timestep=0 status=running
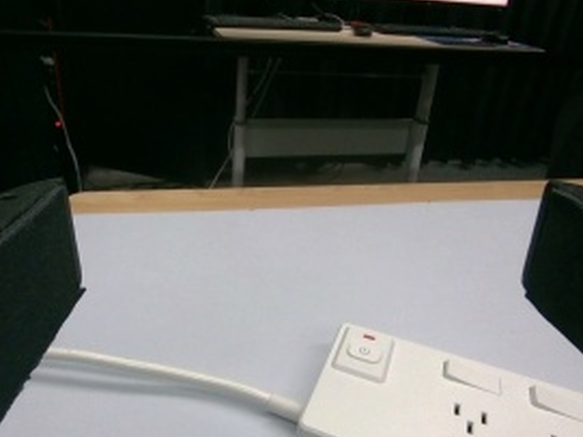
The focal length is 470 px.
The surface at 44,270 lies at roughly 80 mm from the camera.
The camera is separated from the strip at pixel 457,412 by 243 mm.
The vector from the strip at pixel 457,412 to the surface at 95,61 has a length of 1963 mm.
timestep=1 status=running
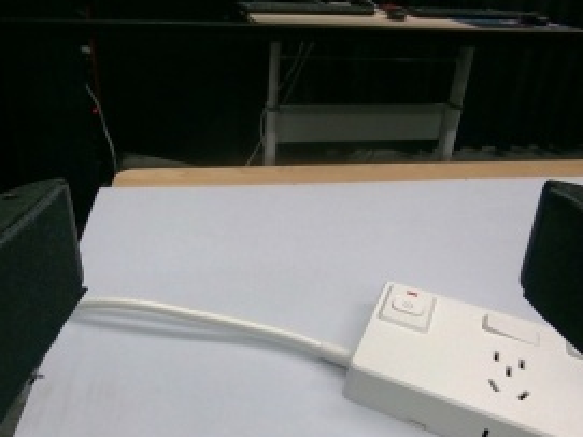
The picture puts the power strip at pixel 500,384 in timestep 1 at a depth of 243 mm.
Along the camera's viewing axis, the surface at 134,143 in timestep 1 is 2048 mm out.
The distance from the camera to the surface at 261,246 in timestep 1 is 393 mm.
